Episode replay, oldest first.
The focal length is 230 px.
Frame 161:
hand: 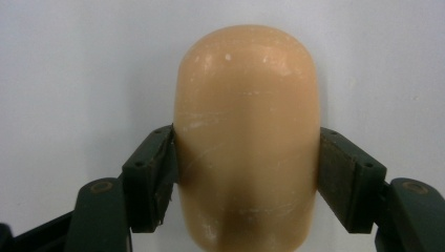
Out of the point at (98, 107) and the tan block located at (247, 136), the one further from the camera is the point at (98, 107).
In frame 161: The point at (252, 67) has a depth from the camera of 0.070 m.
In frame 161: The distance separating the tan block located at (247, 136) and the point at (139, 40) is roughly 0.070 m.
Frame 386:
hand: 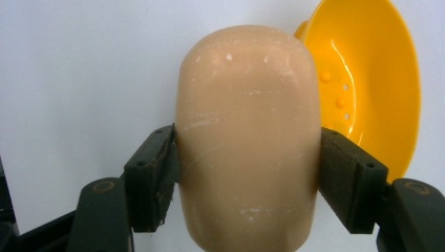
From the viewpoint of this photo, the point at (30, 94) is 0.156 m away.
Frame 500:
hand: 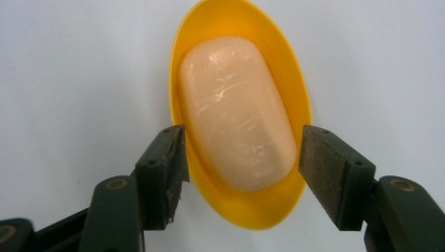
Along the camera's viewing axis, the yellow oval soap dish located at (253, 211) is 0.125 m out.
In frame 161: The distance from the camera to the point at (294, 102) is 0.074 m.
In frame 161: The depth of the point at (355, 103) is 0.104 m.
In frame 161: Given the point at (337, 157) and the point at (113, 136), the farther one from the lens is the point at (113, 136).
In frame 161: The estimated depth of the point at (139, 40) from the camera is 0.105 m.
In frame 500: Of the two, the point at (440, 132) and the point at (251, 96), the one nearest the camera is the point at (251, 96).
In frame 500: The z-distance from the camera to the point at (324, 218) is 0.184 m.
